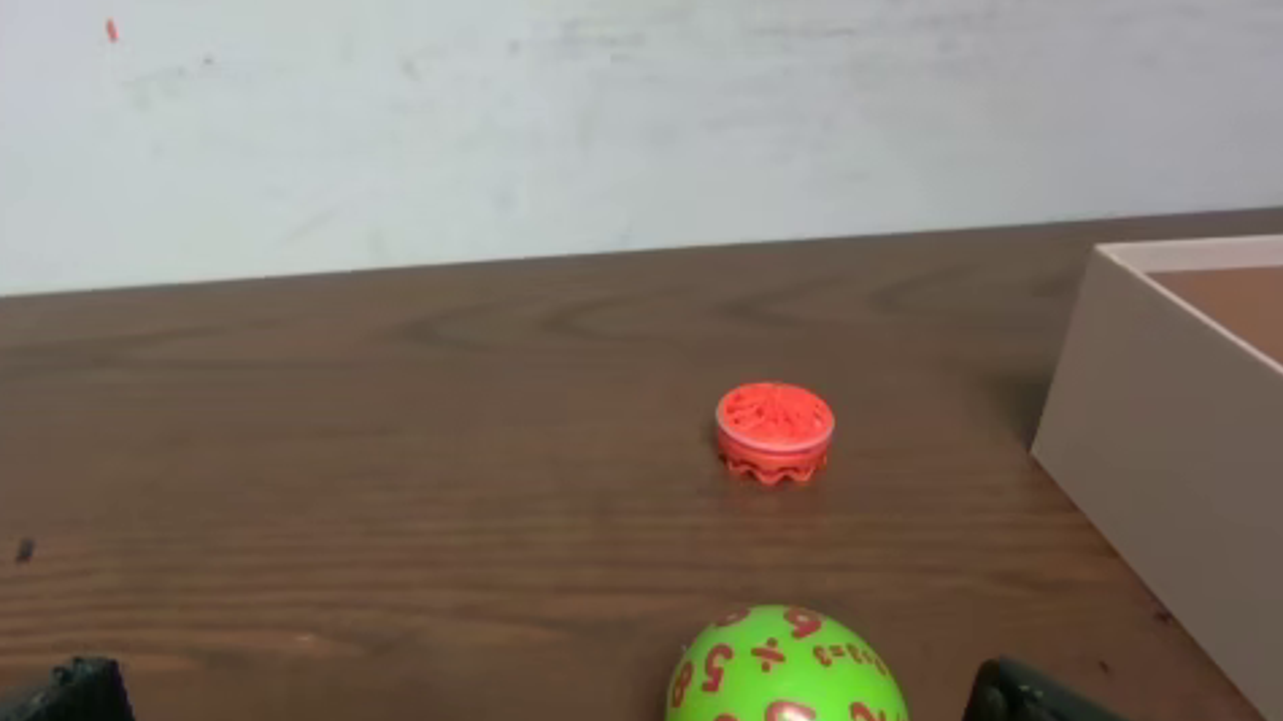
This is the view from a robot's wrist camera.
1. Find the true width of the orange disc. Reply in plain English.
The physical width of the orange disc comes out to 4.9 cm.
